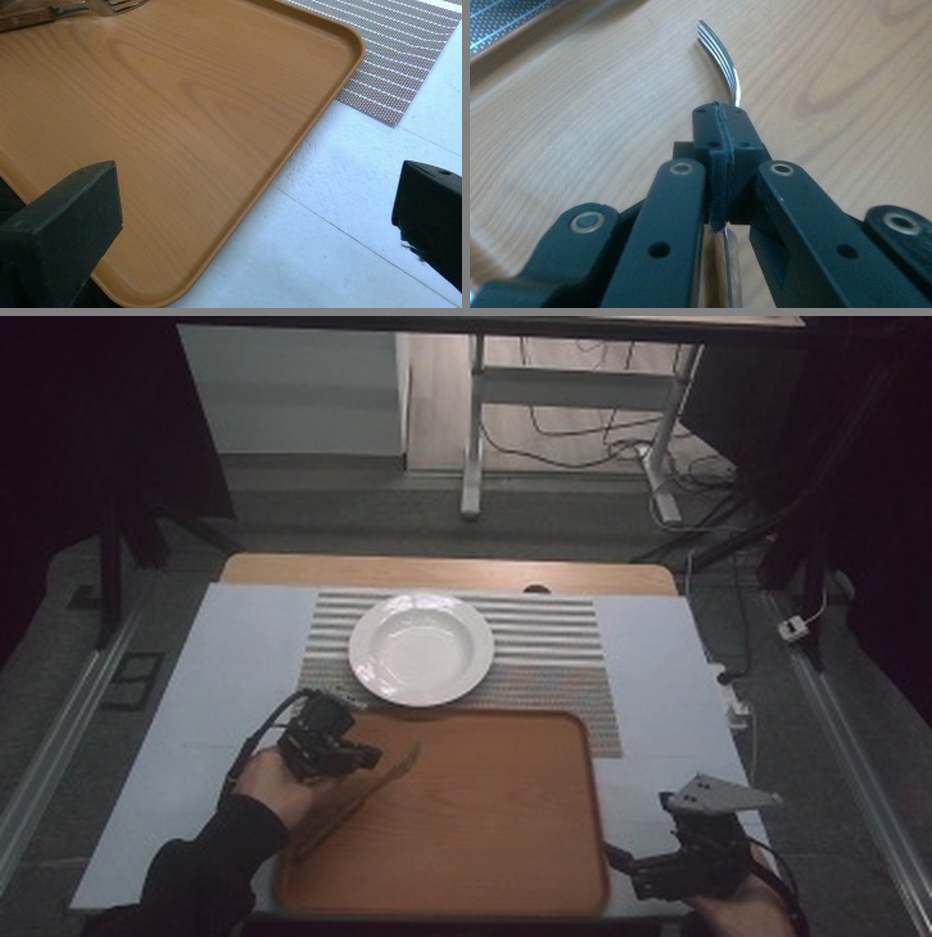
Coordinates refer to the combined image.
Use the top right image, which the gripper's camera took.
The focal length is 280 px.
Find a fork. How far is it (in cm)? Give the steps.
Pixel: (720, 54)
Opposite edges: (698, 20), (740, 93)
Size in the image = sqrt((740 - 698)^2 + (93 - 20)^2) = 84 px
Real size: about 4.8 cm
Distance = focal length * real size / size in the image = 280 * 4.8 / 84 = 16.0 cm
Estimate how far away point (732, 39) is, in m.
0.158
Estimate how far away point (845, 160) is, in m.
0.162
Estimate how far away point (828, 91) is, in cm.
16.7
